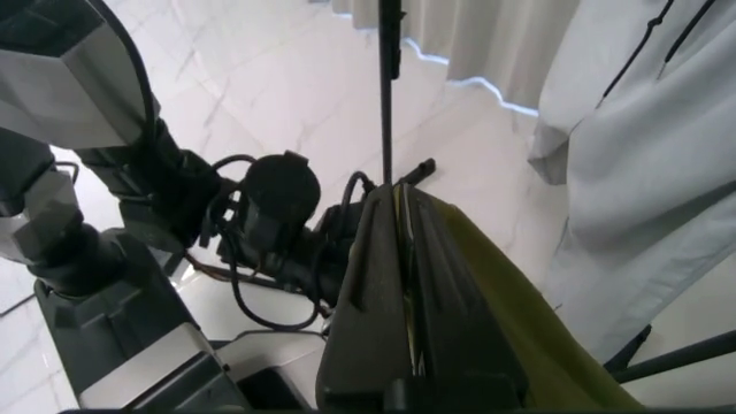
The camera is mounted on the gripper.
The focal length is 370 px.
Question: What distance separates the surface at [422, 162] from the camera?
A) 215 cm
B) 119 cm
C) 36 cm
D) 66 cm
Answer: B

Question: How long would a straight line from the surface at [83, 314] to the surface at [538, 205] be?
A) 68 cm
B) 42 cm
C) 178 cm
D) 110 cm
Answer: D

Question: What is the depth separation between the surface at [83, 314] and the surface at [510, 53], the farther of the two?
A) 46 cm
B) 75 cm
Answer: B

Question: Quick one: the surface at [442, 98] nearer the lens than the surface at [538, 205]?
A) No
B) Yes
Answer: A

